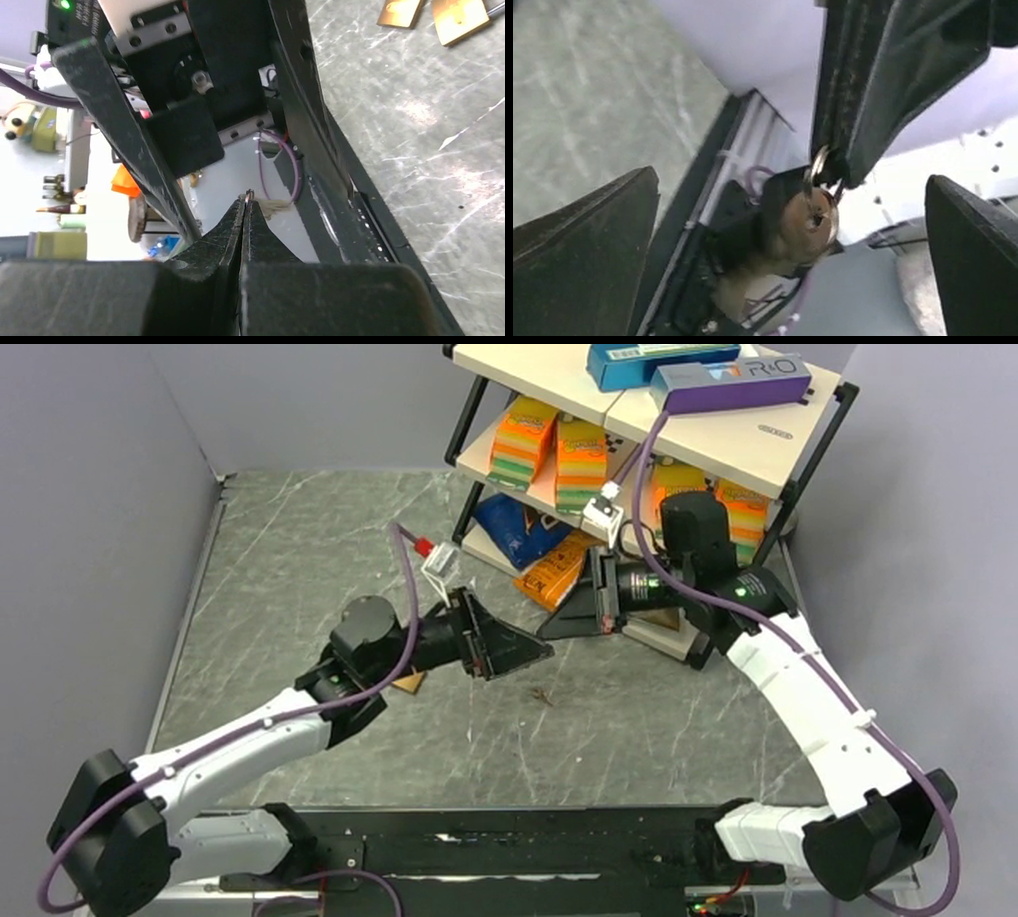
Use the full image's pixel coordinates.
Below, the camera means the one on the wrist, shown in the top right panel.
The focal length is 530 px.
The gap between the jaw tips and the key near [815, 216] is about 2.2 centimetres.
